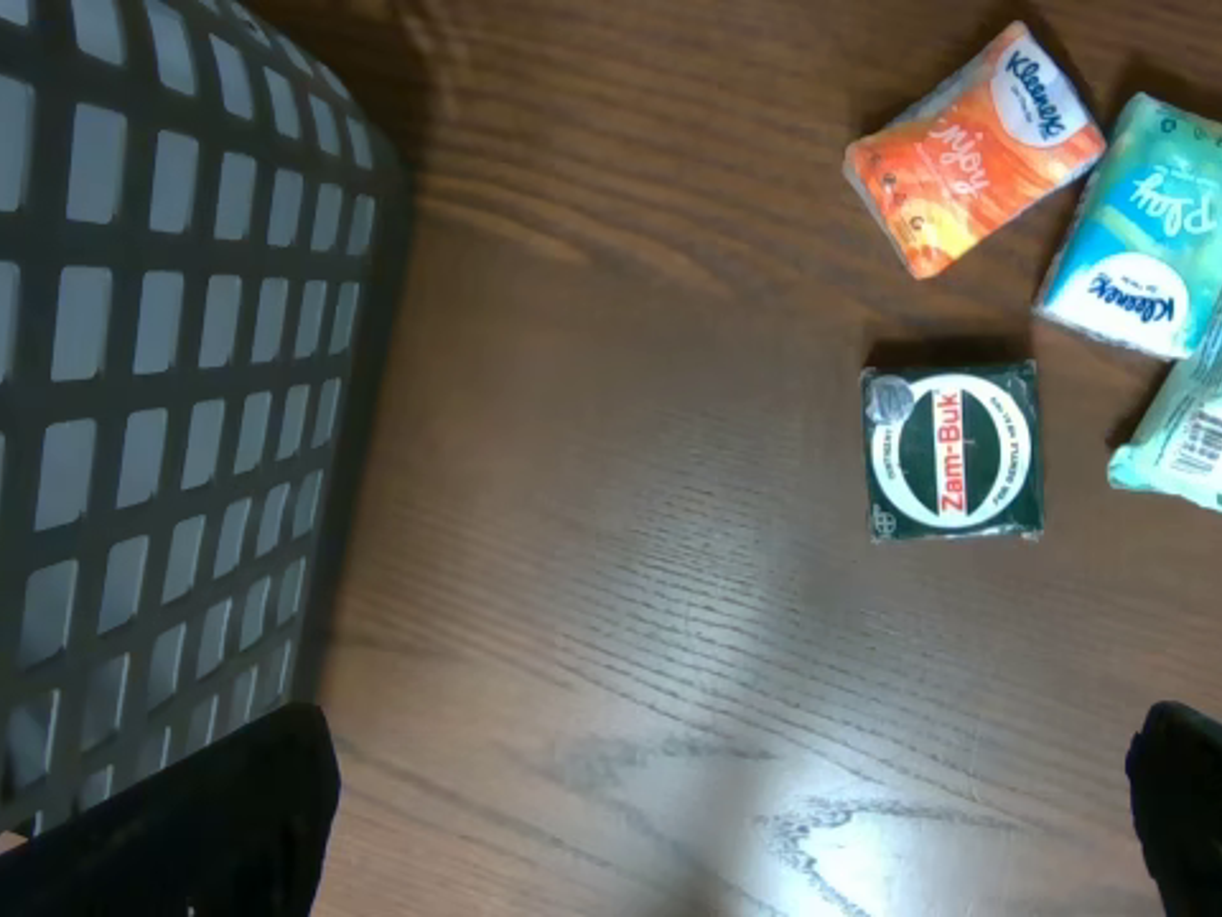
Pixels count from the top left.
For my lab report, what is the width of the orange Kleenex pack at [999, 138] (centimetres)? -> 4.9
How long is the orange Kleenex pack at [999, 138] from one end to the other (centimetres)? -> 7.4
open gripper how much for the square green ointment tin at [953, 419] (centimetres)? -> 6.0
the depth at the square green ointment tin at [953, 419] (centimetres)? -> 29.5
